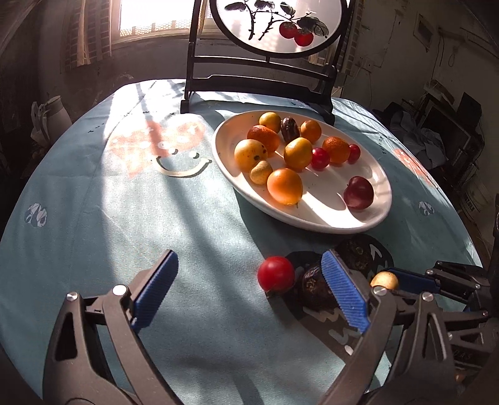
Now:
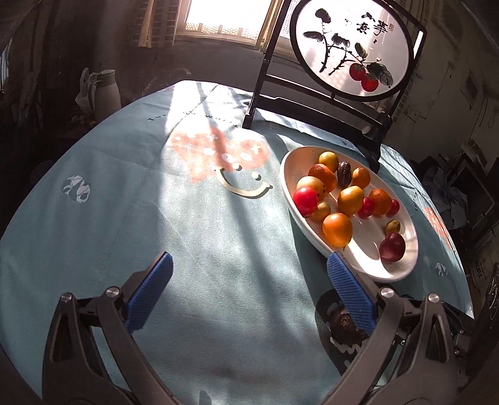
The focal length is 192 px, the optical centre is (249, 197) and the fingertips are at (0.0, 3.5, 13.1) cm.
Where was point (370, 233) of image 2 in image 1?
[331, 184]
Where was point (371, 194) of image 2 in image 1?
[324, 144]
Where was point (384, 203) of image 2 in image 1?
[340, 150]
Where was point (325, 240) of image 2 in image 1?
[273, 201]
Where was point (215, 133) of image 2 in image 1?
[151, 126]
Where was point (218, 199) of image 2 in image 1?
[155, 186]
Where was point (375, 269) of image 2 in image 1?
[342, 220]
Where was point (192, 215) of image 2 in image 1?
[132, 208]
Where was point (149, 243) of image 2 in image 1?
[97, 245]
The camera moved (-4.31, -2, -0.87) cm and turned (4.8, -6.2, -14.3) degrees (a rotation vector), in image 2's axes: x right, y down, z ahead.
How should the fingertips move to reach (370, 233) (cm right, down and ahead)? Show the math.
In image 1: (331, 184)
Lens distortion: too large to triangulate
Depth ≈ 23.7 cm
Right of the camera ≈ 17.7 cm
Down from the camera ≈ 5.2 cm
Offset = (right, down, depth) - fingertips = (17.7, 5.2, 23.7) - (0.0, 3.5, 13.1) = (17.7, 1.7, 10.6) cm
Between the fingers? no
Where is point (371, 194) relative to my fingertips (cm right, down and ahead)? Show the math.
In image 1: (324, 144)
Lens distortion: too large to triangulate
Depth ≈ 26.5 cm
Right of the camera ≈ 19.7 cm
Down from the camera ≈ -0.5 cm
Offset = (right, down, depth) - fingertips = (19.7, -0.5, 26.5) - (0.0, 3.5, 13.1) = (19.7, -4.0, 13.4) cm
Between the fingers? no
